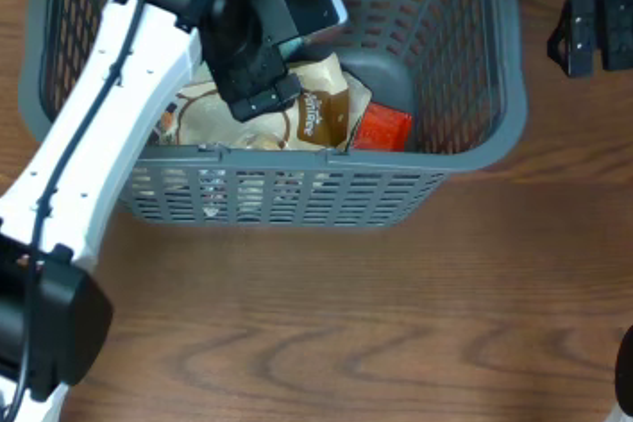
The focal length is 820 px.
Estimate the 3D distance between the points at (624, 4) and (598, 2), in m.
0.021
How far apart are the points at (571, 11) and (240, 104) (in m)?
0.289
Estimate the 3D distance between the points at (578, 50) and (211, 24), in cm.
32.3
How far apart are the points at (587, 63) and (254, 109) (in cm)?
28.5
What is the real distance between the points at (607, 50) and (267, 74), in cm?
27.8
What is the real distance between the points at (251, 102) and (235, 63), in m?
0.043
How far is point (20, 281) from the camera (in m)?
0.545
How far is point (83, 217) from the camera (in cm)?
49.6
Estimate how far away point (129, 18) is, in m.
0.530
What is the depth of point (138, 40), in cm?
52.5
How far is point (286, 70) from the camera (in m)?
0.705
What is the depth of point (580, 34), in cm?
67.9
